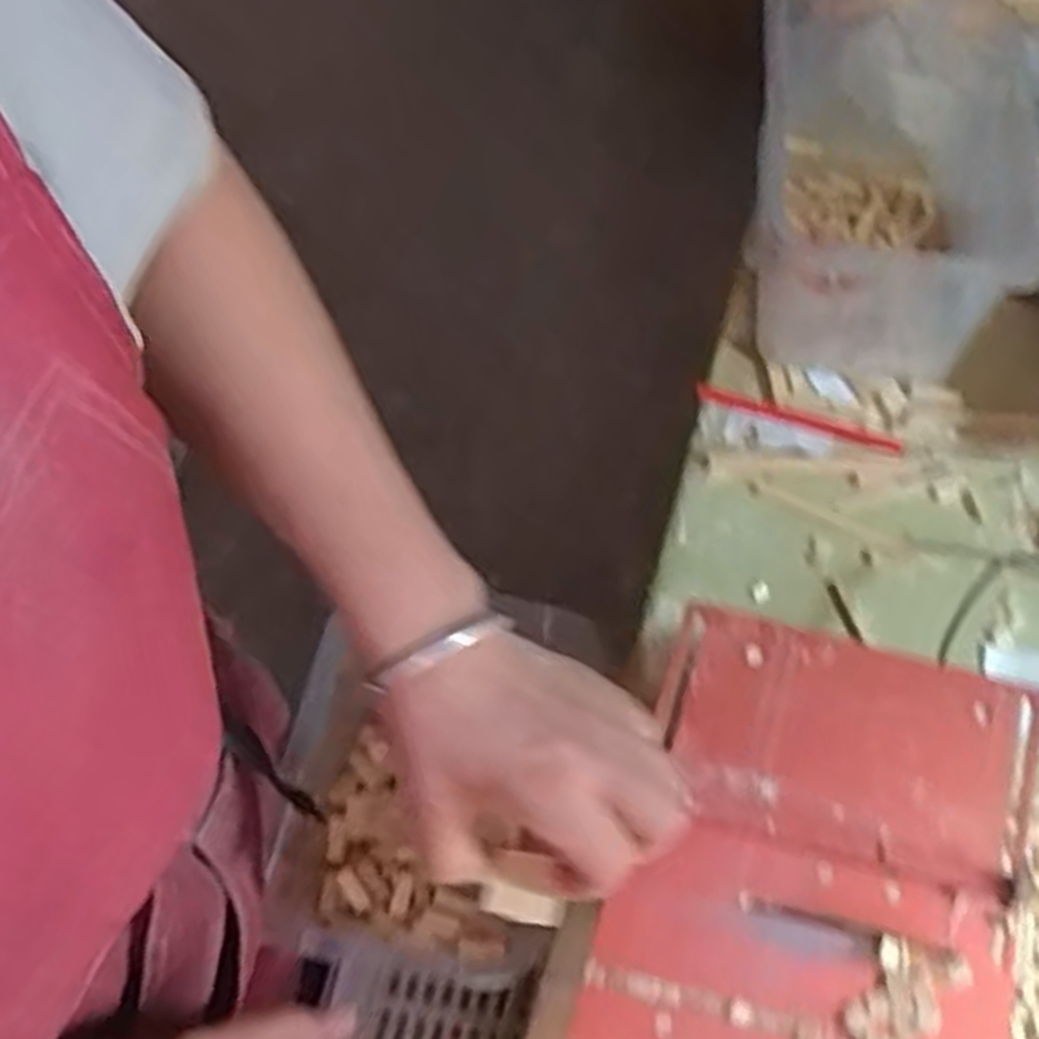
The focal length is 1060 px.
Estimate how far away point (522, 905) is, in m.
0.47
